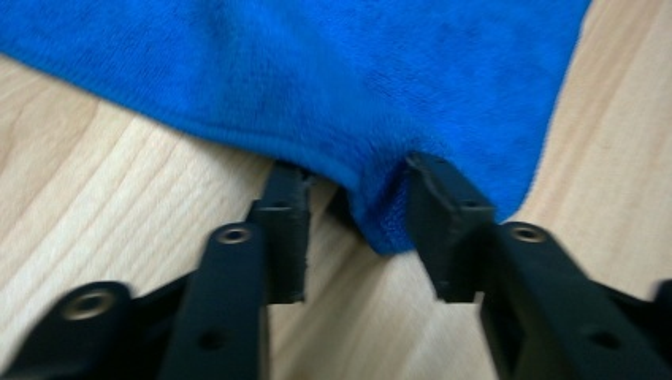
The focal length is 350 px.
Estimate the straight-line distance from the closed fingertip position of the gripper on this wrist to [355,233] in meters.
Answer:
0.020

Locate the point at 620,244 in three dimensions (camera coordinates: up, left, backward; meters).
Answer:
(-0.020, -0.106, -0.128)

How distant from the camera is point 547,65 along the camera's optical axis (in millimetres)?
141

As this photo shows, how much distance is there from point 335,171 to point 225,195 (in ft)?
0.138

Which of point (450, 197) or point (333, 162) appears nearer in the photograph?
point (450, 197)

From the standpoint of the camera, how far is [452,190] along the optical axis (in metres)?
0.083

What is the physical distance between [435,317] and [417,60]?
0.313 feet

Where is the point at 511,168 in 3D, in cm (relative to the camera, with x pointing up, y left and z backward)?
(0.7, -5.9, -11.7)

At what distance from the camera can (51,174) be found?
0.376 ft

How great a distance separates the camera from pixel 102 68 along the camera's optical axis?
0.383 feet

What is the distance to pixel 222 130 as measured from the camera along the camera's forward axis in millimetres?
109

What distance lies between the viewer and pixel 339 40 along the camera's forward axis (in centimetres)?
13.8

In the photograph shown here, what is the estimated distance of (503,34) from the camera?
0.471 feet

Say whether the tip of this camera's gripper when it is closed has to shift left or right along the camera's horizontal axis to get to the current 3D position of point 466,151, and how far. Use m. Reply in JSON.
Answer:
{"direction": "right", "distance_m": 0.040}

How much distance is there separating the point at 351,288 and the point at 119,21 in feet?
0.417

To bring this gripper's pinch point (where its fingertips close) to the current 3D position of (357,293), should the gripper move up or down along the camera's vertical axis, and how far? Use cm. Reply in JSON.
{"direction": "down", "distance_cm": 3.8}

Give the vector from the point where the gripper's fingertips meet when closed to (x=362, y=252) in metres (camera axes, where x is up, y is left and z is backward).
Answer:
(-0.026, -0.004, -0.008)

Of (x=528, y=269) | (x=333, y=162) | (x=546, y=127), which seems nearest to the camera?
(x=528, y=269)

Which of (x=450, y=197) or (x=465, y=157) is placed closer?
(x=450, y=197)

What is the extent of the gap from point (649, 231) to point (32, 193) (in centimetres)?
22.1

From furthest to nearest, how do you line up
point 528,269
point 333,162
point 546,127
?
point 546,127 → point 333,162 → point 528,269

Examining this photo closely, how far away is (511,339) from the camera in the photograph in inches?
2.70

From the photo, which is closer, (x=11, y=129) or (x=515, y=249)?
(x=515, y=249)

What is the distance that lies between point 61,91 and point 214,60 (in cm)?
5.8

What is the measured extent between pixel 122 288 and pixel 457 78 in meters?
0.127

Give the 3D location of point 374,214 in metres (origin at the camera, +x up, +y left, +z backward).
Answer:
(-0.007, -0.012, -0.106)

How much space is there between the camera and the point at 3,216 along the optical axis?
109mm
